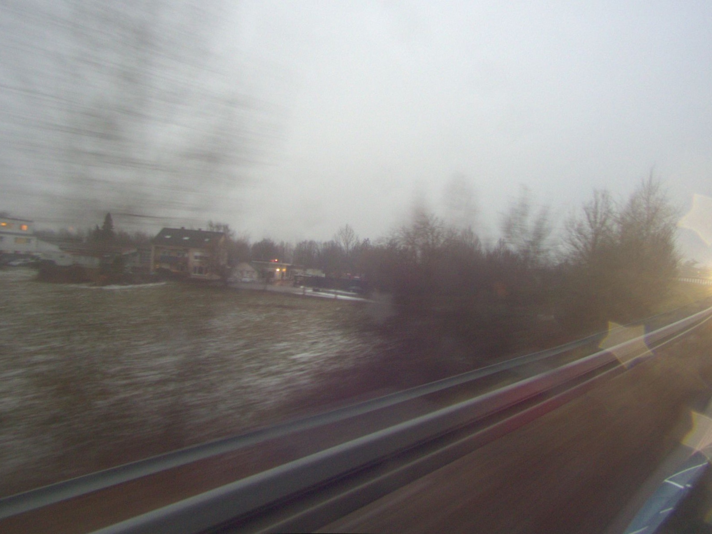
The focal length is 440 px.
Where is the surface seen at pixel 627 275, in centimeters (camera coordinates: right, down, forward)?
(1291, 38, 2205)

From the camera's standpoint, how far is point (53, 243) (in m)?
6.15

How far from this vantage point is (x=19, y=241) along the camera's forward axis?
6.56 m

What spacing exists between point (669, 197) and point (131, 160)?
33.1 metres

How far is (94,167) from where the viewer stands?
5.19 meters

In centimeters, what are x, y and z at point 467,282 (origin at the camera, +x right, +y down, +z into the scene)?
(249, 34, 1018)

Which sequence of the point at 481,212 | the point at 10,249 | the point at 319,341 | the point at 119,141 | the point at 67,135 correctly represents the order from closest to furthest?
1. the point at 67,135
2. the point at 119,141
3. the point at 10,249
4. the point at 481,212
5. the point at 319,341

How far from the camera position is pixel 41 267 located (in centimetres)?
632

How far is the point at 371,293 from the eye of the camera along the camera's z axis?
10.3m

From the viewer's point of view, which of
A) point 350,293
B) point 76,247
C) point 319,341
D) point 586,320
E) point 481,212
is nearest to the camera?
point 76,247

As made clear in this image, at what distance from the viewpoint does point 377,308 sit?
10.7 m

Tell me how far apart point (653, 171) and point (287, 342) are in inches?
1021

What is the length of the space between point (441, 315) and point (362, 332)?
1.78 meters

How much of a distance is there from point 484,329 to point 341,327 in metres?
3.47

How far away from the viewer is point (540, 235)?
20361 mm

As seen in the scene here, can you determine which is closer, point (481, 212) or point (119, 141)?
point (119, 141)

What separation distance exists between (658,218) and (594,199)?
40.1 ft

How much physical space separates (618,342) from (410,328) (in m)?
5.62

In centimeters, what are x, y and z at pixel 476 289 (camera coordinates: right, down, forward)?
(307, 57, 1158)

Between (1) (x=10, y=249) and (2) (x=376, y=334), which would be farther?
(2) (x=376, y=334)

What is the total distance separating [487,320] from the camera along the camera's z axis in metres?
9.48

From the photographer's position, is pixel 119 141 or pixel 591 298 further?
pixel 591 298

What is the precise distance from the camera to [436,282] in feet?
34.5
